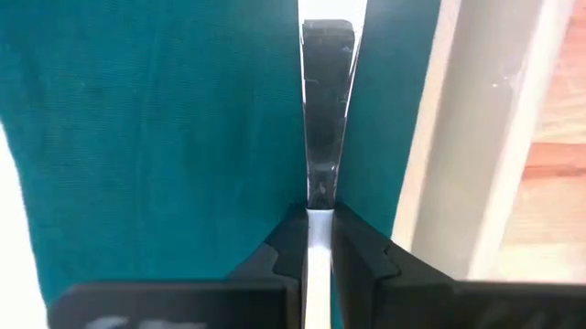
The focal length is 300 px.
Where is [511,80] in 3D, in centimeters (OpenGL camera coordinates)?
(7.7, 2.9, -10.3)

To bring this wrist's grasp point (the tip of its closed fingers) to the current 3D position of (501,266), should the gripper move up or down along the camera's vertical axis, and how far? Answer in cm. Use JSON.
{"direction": "down", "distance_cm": 2.5}

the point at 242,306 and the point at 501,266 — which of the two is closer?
the point at 242,306

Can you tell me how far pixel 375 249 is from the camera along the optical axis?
0.219ft

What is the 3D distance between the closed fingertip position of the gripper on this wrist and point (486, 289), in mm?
77

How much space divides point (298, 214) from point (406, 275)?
0.038 meters

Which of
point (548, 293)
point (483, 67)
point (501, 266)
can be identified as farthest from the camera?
point (501, 266)

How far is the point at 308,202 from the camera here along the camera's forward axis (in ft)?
0.337

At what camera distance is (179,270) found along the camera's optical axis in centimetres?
11.1

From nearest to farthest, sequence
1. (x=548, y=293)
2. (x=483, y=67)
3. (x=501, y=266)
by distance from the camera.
(x=548, y=293) → (x=483, y=67) → (x=501, y=266)

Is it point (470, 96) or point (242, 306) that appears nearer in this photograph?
point (242, 306)

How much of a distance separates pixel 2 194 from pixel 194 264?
0.227 feet

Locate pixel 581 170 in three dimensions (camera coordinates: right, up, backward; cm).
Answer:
(11.1, -0.3, -11.1)

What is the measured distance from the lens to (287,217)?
0.086 meters

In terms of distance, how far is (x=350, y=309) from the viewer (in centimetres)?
8.1

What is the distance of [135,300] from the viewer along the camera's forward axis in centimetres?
3.4

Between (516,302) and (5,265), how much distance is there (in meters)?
0.150

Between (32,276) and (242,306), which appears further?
(32,276)

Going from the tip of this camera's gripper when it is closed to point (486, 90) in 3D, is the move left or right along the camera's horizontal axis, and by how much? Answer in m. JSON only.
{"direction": "right", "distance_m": 0.058}

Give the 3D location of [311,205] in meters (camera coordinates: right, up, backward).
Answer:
(0.007, -0.015, -0.103)

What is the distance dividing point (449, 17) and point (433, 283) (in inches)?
3.51

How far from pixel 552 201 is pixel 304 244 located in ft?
0.354

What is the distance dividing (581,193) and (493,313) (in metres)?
0.122

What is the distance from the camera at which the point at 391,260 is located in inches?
2.42

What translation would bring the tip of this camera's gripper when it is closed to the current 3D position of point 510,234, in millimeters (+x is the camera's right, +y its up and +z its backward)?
(77, -10, -8)

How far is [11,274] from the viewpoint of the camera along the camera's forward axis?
0.353 feet

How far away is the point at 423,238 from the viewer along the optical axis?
4.52 inches
